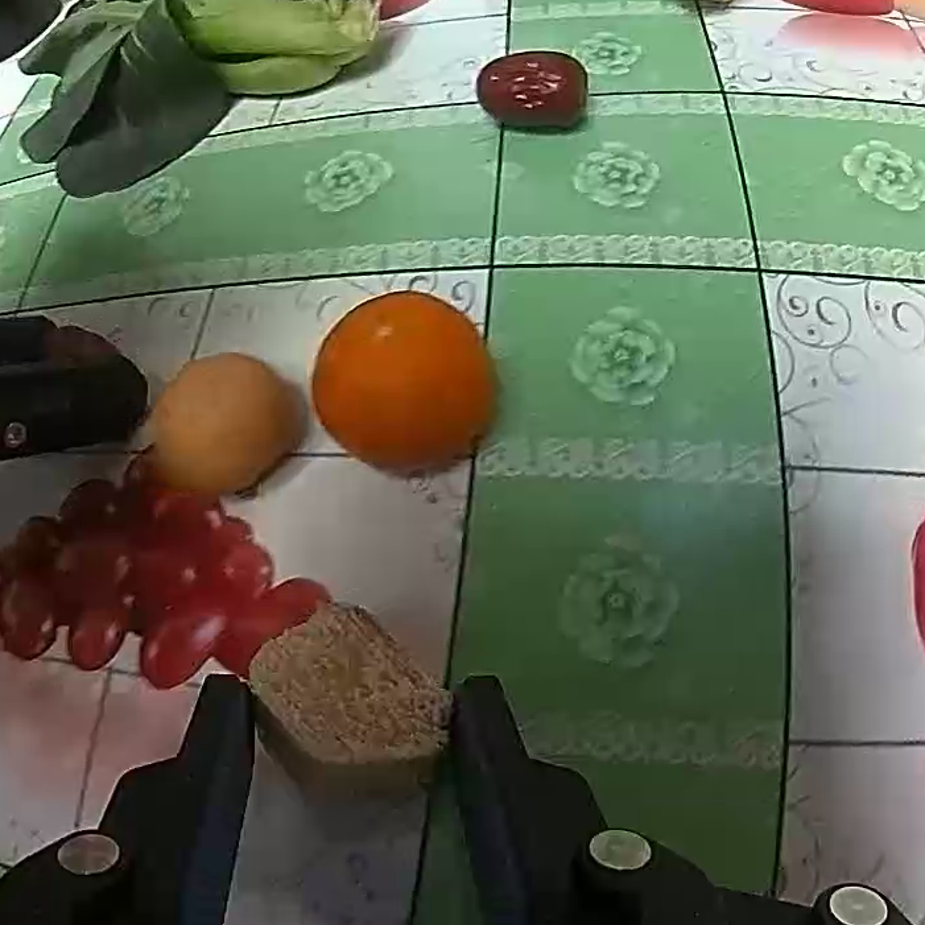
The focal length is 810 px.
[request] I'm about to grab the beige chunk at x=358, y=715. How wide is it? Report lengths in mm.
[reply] about 31 mm
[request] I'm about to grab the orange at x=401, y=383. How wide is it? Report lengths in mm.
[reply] about 32 mm
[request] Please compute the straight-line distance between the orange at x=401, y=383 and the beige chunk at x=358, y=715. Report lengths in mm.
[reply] about 55 mm
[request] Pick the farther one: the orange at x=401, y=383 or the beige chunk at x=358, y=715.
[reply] the orange
